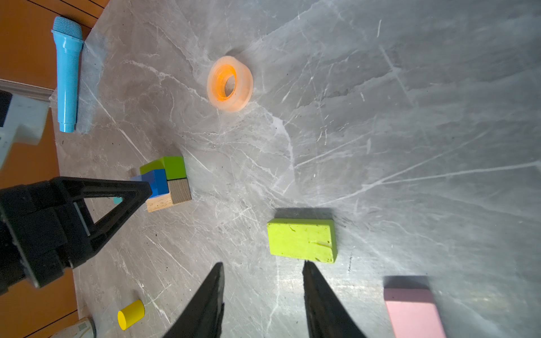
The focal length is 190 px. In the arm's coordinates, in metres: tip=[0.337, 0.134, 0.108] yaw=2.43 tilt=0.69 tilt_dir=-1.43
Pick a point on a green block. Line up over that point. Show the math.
Green block: pixel (299, 238)
Where the gripper would land: (312, 223)
Gap right in the picture ≈ -0.011 m
Gap up in the picture ≈ -0.015 m
Picture right, in the arm's axes = (cos(yaw), sin(yaw)) = (cos(2.43), sin(2.43)) = (-0.757, 0.653)
Picture up, in the arm's axes = (-sin(yaw), cos(yaw)) = (-0.653, -0.757)
Move = gap right × picture right + gap up × picture up = -0.011 × (-0.757, 0.653) + (-0.015) × (-0.653, -0.757) = (0.018, 0.004) m
Target = tip + move = (0.337, 0.134) + (0.018, 0.004) = (0.355, 0.138) m
Distance to move = √(0.018² + 0.004²) = 0.018 m
Lined up before moving (within 0.02 m)? 0.018 < 0.02, so yes
